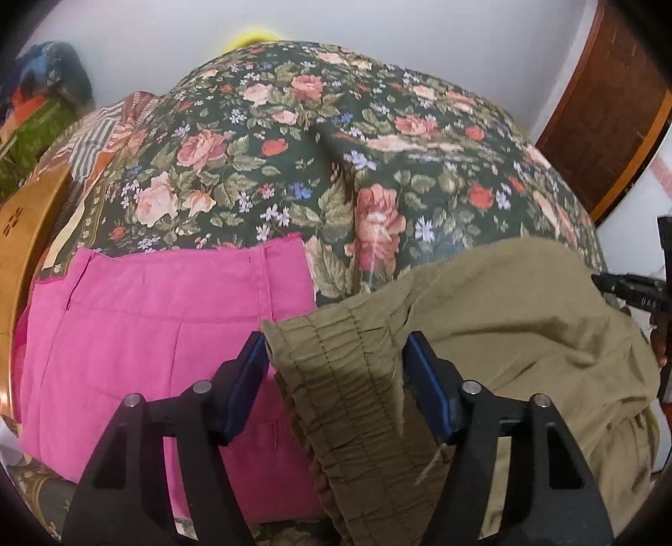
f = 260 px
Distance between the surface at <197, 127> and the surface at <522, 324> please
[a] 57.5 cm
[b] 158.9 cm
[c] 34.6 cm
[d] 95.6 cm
c
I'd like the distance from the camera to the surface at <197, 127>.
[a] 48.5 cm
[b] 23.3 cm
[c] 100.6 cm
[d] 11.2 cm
b
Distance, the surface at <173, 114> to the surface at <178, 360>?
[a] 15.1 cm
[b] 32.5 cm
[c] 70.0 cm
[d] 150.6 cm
b
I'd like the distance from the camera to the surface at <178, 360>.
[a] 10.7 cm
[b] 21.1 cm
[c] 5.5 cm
a
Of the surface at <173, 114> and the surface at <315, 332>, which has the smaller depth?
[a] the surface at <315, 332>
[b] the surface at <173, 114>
a
